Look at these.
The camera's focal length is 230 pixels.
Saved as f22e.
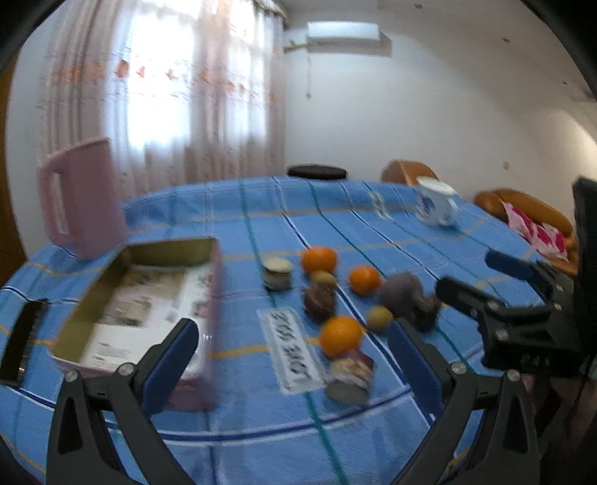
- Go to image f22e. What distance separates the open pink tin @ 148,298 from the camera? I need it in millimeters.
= 229
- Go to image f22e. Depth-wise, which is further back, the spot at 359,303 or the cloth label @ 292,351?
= spot at 359,303
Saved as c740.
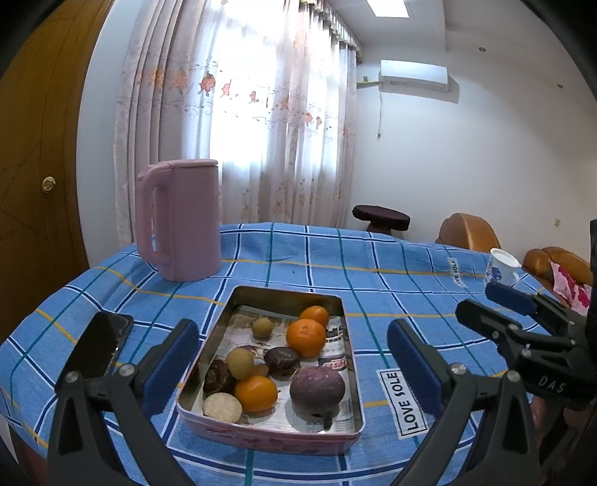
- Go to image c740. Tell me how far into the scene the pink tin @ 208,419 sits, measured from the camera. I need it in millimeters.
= 125
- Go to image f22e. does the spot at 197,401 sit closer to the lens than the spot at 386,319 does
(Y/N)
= Y
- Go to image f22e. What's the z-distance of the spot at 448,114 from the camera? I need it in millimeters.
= 1751
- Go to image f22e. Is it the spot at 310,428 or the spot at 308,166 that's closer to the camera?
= spot at 310,428
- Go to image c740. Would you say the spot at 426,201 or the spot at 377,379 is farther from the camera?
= spot at 426,201
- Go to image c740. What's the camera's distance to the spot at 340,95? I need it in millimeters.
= 1848
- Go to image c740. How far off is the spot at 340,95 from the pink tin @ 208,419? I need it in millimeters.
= 2498
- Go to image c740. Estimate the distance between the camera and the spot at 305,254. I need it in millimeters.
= 491
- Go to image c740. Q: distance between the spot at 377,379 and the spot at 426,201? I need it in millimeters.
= 2537
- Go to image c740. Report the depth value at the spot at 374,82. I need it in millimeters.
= 1976
